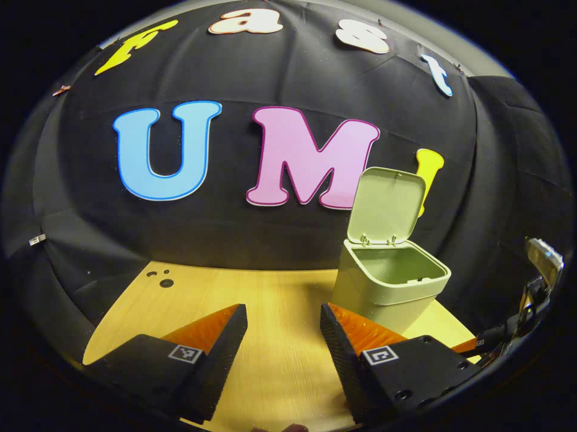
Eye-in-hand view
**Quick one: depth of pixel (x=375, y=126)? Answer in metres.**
About 0.479 m.

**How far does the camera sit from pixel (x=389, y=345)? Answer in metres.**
About 0.067 m.

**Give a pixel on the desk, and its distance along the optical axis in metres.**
(x=269, y=300), 0.529 m

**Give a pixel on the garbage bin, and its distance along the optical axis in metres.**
(x=386, y=288), 0.234 m

